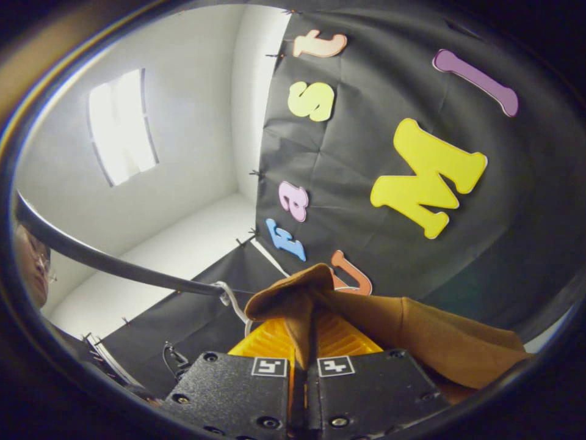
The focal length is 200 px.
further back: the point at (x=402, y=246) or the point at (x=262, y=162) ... The point at (x=262, y=162).
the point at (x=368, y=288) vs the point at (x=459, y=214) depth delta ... 0.378 m.
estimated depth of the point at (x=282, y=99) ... 0.800 m.
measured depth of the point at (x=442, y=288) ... 0.500 m.
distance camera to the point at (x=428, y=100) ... 0.342 m.
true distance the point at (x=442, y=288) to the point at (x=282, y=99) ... 1.156 m.
